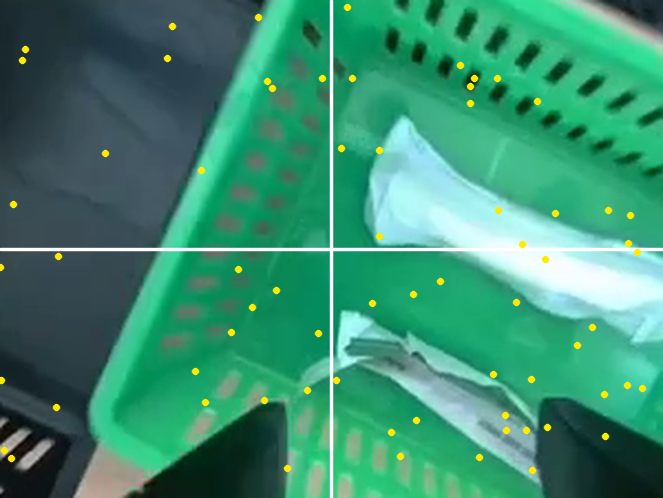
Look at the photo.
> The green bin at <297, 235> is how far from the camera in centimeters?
18.6 cm
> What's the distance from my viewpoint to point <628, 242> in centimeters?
18.0 cm
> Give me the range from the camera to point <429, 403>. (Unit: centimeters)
18.0 cm
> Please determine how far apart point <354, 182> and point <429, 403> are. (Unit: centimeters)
6.0 cm
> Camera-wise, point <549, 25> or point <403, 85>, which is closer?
point <549, 25>
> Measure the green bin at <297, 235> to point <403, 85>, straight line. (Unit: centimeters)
4.6 cm
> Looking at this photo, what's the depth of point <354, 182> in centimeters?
18.5 cm
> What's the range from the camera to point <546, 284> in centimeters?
17.7 cm
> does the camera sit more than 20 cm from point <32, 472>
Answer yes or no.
no
